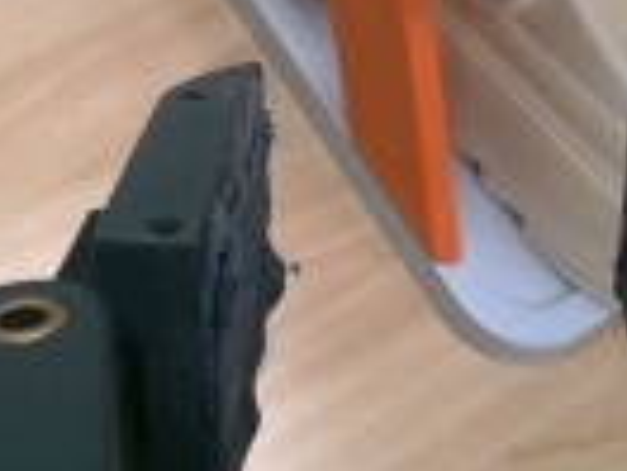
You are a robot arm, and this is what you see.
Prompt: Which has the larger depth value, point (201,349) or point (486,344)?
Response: Point (486,344)

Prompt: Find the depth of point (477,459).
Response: 23.7 cm

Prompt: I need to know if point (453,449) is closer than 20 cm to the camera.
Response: No

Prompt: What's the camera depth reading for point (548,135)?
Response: 22.2 cm

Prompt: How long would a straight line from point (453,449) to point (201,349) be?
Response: 16.7 cm

